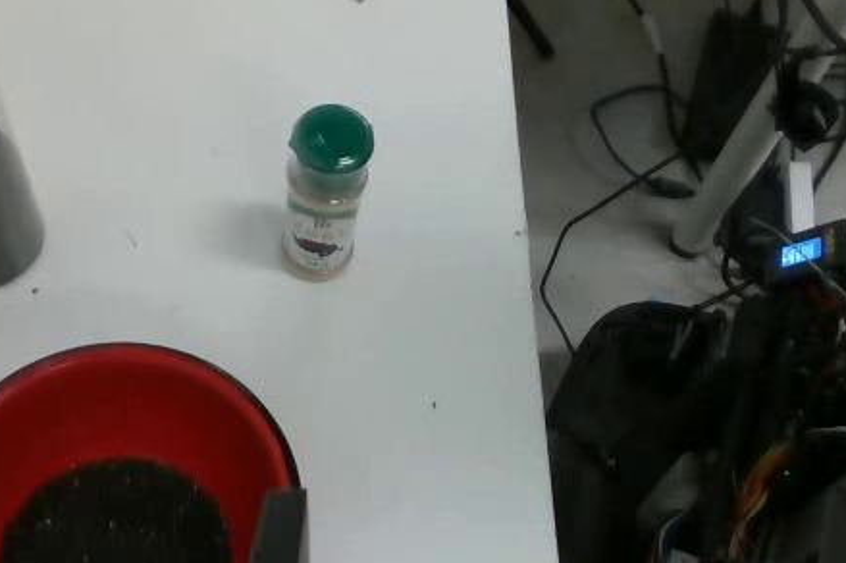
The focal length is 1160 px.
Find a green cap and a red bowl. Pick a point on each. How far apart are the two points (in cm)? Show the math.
Green cap: at (332, 137), depth ≈ 51.6 cm
Red bowl: at (89, 403), depth ≈ 52.9 cm
Offset in the image plane ≈ 16.2 cm
Depth offset = 52.9 - 51.6 = 1.3 cm
Distance = √(offset in the image plane² + depth offset²) = √(16.2² + 1.3²) = 16.3 cm
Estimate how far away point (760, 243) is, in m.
1.186
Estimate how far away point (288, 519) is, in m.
0.174
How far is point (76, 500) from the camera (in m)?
0.531
